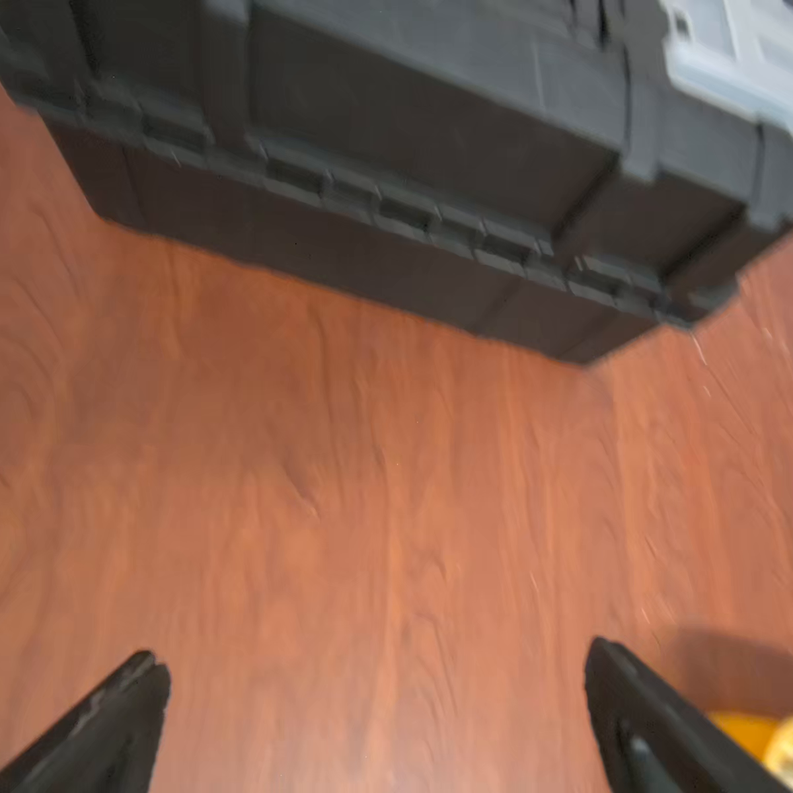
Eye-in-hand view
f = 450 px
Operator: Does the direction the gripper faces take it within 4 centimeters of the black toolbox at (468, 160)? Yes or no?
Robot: no
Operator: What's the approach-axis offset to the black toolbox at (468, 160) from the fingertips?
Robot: Roughly 0.173 meters ahead of the tips.
